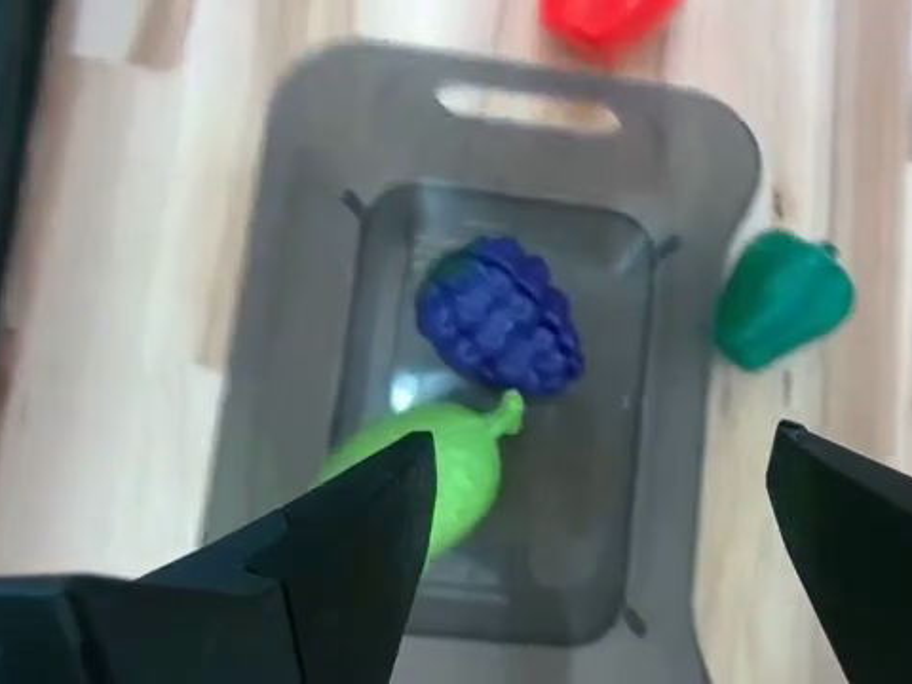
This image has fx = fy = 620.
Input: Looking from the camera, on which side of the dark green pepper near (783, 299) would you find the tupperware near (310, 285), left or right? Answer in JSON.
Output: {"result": "left"}
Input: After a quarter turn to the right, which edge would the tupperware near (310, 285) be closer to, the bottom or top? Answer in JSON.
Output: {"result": "top"}
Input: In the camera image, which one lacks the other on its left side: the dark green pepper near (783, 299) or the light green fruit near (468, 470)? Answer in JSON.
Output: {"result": "the light green fruit"}
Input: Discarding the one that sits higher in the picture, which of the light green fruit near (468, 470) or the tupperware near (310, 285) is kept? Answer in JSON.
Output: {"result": "the light green fruit"}
